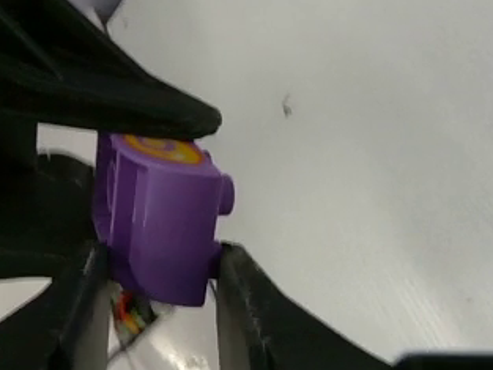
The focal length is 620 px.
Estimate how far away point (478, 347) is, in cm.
34.3
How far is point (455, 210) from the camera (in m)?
0.367
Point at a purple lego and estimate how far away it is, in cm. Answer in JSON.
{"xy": [161, 194], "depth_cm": 13.2}
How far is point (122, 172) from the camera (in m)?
0.137
